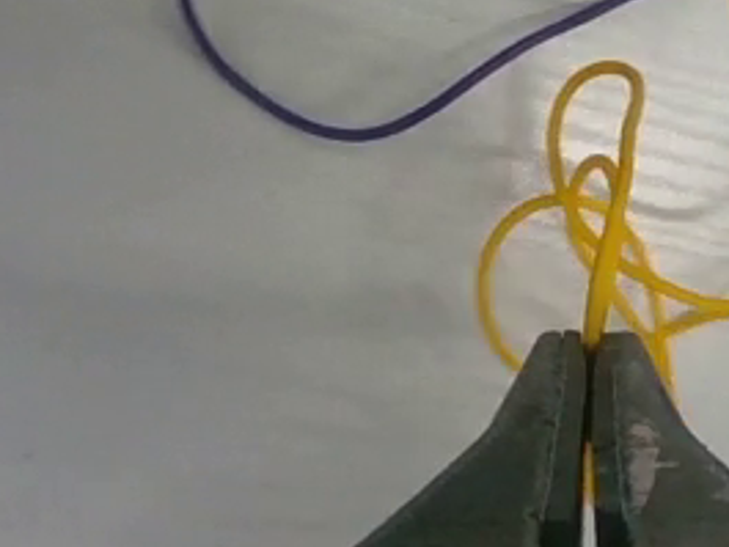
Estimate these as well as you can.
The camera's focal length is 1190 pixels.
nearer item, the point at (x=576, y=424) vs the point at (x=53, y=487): The point at (x=576, y=424).
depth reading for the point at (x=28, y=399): 0.194 m.
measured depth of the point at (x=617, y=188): 0.183 m.
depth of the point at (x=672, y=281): 0.191 m.
